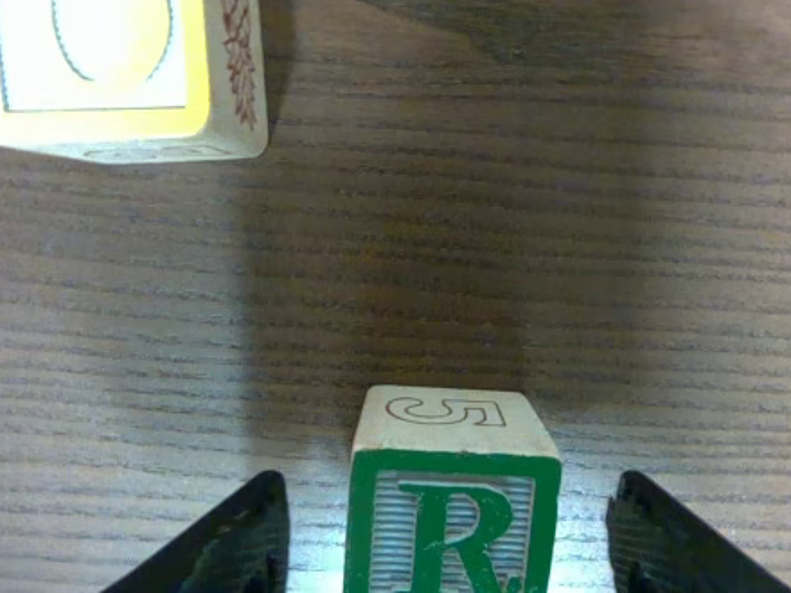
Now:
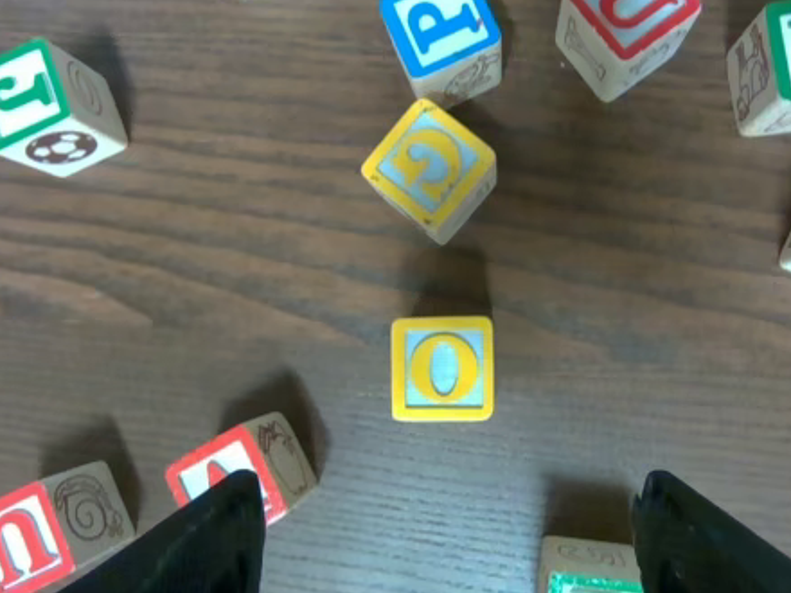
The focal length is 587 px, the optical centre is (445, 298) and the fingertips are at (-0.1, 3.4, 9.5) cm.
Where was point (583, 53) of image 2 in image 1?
out of view
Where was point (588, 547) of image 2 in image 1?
[442, 398]
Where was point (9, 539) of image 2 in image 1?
out of view
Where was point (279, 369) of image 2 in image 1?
out of view
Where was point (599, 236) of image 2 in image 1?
out of view
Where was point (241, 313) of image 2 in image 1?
out of view
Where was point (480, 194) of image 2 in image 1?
out of view
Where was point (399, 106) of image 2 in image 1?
out of view
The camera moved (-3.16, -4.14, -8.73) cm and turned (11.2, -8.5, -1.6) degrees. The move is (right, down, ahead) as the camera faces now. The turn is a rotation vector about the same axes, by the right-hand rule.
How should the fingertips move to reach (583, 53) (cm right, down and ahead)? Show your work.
In image 1: out of view, so can't triangulate
Depth ≈ 18.7 cm
Right of the camera = (x - centre x) × depth / focal length = (583 - 445) × 18.7 / 587 = 4.4 cm
Down from the camera = (y - centre y) × depth / focal length = (53 - 298) × 18.7 / 587 = -7.8 cm
From the fingertips = (right, down, depth) - fingertips = (4.4, -7.8, 18.7) - (-0.1, 3.4, 9.5) = (4.5, -11.2, 9.2) cm
If I closed now, would that point be between the fingertips? no
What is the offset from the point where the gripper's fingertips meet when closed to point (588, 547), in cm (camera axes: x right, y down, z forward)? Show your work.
In image 1: (442, 398)
Lens distortion: small
Corrected for the turn = (442, 398) rotated by (-11.2, 8.5, 1.6) degrees = (528, 525)
Disparity in x = 528 - 588 = -60 px
Pixels from centre = 528 - 445 = 83 px
Depth = (focal length × move right - pixels from centre × move ahead) / disparity = (587 × (-3.16) - 83 × (-8.73)) / (-60) = (-1854.92 - (-724.59)) / (-60) = -1130.33 / (-60) = 18.8 cm
Right of the camera = (x - centre x) × depth / focal length = (588 - 445) × 18.8 / 587 = 4.6 cm
Down from the camera = (y - centre y) × depth / focal length = (547 - 298) × 18.8 / 587 = 8.0 cm
From the fingertips = (right, down, depth) - fingertips = (4.6, 8.0, 18.8) - (-0.1, 3.4, 9.5) = (4.7, 4.6, 9.3) cm
If I closed now, would that point be between the fingertips? no
